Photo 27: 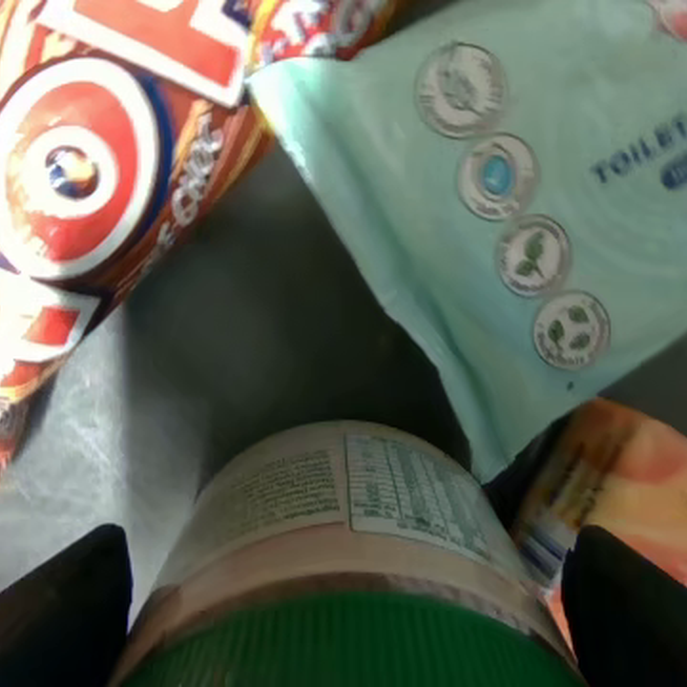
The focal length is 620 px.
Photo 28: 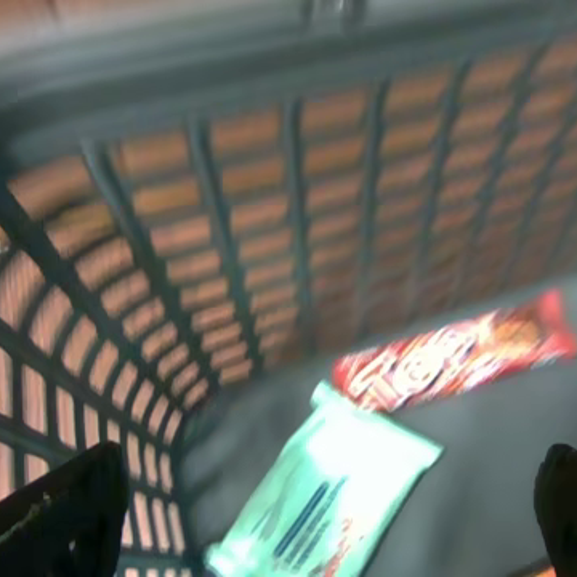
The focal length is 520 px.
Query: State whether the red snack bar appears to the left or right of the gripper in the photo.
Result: Right.
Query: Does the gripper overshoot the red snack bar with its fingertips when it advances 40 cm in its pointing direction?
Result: Yes.
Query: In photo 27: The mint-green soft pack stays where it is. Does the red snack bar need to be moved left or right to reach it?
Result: Right.
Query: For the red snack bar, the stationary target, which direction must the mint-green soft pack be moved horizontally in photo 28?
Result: Right.
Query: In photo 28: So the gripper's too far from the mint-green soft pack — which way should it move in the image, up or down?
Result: Down.
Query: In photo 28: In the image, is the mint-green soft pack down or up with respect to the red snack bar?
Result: Down.
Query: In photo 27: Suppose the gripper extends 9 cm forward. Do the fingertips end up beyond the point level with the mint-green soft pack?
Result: Yes.
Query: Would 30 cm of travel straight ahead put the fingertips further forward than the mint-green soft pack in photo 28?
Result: Yes.
